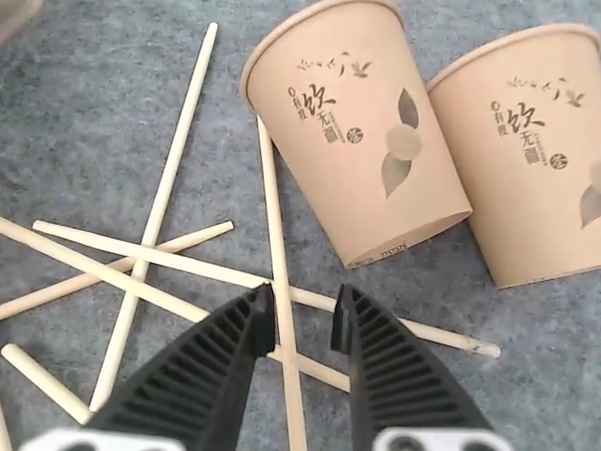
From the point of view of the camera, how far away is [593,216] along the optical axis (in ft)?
0.50

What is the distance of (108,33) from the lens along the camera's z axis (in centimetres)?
24.3

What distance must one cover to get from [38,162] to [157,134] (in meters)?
0.05

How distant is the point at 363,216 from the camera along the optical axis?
0.16m

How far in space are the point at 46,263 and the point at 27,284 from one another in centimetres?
1.1

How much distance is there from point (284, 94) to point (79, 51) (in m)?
0.14

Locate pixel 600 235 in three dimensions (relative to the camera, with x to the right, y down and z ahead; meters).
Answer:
(0.103, 0.003, 0.152)

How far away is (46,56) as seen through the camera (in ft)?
0.77

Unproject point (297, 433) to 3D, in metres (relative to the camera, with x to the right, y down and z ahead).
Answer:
(-0.001, 0.077, 0.167)

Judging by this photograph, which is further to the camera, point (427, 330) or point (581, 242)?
point (427, 330)

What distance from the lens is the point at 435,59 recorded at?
9.94 inches

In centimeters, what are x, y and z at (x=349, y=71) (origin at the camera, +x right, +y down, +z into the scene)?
(1.7, -5.5, 15.9)

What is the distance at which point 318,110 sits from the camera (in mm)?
162

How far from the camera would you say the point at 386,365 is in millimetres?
97

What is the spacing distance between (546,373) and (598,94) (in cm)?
11.3

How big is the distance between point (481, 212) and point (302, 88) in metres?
0.09

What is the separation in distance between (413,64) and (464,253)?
0.285 ft

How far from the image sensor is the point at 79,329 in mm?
181

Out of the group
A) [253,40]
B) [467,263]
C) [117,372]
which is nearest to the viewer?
[117,372]

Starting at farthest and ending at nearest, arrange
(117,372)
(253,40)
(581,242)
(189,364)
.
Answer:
(253,40), (117,372), (581,242), (189,364)

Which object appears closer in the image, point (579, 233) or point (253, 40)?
point (579, 233)

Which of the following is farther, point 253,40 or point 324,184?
point 253,40

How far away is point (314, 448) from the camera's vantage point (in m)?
0.17
